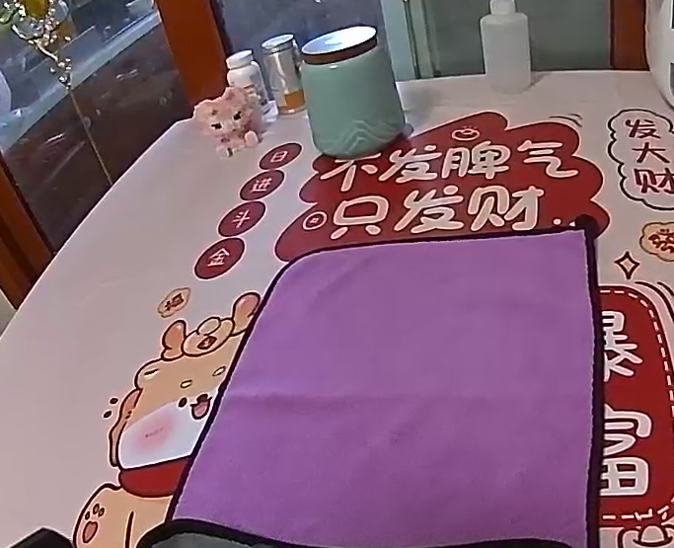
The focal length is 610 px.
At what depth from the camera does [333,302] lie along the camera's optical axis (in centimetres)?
51.6

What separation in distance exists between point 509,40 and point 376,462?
1.903 ft

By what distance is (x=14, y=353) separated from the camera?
2.115ft

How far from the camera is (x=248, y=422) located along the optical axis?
443 mm

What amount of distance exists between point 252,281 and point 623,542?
1.338ft

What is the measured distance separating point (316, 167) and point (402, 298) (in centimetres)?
28.9

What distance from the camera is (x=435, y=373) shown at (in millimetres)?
424

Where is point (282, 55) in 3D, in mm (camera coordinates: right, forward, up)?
(-94, 843, 315)

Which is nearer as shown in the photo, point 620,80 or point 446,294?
point 446,294

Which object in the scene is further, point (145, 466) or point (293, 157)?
point (293, 157)

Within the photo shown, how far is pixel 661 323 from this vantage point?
402 mm

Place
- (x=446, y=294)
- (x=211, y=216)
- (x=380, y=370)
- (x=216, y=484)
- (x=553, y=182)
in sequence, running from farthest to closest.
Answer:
(x=211, y=216) > (x=553, y=182) > (x=446, y=294) > (x=380, y=370) > (x=216, y=484)

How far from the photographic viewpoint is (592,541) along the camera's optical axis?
0.294 m

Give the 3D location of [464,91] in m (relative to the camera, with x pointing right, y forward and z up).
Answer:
(0.162, 0.799, 0.256)

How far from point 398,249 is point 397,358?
0.133m

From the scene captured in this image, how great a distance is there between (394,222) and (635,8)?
1.609 feet

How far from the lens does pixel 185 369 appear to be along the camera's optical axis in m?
0.518

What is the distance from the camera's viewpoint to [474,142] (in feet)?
2.221

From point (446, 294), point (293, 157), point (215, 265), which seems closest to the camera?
point (446, 294)

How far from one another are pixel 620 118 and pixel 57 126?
1.100 metres

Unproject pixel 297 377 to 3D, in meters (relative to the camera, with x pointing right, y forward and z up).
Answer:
(-0.031, 0.461, -0.078)

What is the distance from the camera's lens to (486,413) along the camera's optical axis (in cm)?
38.6

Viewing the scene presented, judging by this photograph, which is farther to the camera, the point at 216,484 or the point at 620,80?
the point at 620,80
